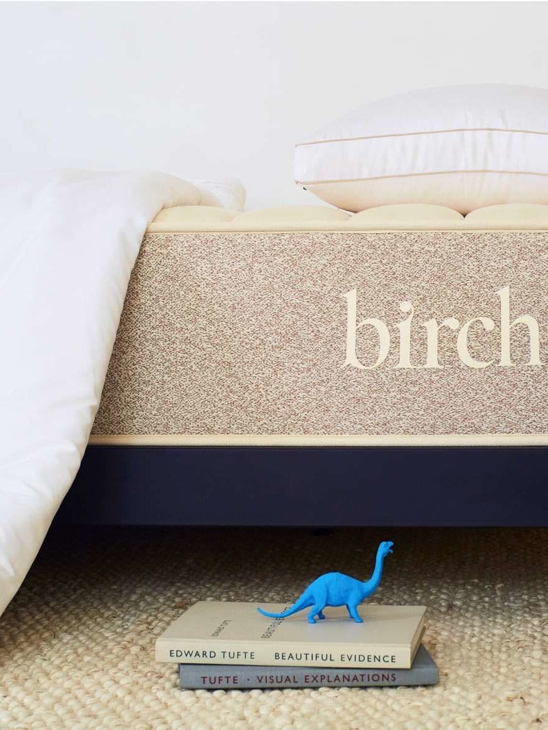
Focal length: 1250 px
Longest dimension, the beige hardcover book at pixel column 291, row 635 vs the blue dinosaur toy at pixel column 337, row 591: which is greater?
beige hardcover book
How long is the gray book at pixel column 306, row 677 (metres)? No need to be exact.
0.3
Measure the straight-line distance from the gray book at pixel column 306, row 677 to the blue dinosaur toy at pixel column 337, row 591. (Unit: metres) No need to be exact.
0.1
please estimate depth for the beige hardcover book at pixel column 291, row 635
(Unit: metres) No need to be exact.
1.3
